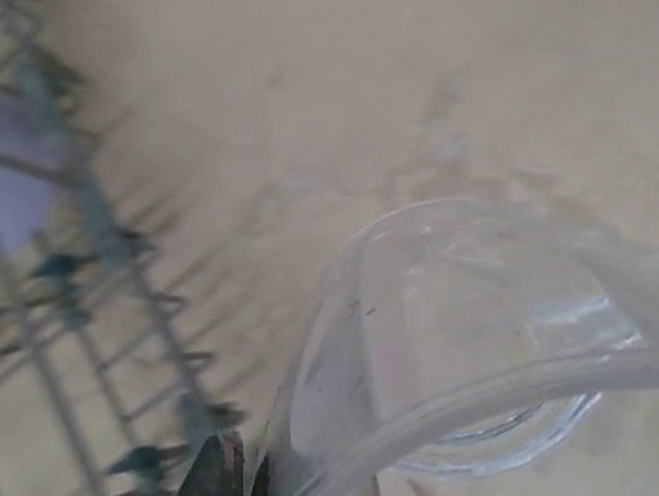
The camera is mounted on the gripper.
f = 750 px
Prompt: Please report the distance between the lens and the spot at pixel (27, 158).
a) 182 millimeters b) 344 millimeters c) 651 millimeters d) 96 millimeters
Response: b

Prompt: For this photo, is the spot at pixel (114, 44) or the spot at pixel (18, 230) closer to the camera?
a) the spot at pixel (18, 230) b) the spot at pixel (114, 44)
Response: a

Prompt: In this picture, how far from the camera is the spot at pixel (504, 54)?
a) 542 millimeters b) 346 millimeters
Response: b

